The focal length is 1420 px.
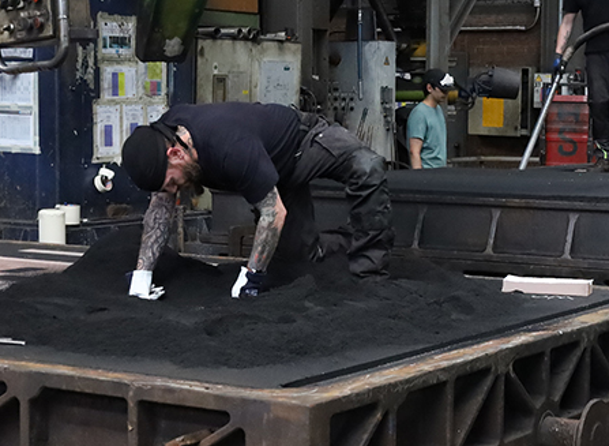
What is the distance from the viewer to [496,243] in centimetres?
678

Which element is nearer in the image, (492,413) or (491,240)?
(492,413)

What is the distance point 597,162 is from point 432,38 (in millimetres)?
4125

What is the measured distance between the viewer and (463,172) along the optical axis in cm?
849

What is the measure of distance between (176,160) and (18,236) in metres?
5.11

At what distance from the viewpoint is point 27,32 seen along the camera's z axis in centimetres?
464

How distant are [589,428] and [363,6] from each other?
32.4 ft

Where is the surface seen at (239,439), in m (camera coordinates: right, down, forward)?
(-0.16, 0.52, 3.39)

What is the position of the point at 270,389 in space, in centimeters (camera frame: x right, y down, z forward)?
(-8, 39, 337)

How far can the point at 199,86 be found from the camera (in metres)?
10.6

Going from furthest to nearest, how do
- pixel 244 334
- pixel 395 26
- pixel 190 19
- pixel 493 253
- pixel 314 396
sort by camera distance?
pixel 395 26 > pixel 493 253 > pixel 190 19 > pixel 244 334 > pixel 314 396

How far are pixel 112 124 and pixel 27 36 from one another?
531 cm

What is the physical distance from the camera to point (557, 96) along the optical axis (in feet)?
50.3

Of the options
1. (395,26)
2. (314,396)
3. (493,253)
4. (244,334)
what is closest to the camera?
(314,396)

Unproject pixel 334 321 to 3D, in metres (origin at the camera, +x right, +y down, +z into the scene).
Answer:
(0.09, 0.29, 4.17)

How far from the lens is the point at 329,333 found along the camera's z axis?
4.01m

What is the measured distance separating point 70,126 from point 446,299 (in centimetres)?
550

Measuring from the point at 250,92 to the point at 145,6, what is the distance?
6018 millimetres

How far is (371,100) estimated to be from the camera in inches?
496

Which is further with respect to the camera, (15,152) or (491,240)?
(15,152)

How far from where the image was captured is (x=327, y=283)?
4977mm

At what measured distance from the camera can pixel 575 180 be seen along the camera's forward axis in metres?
7.90
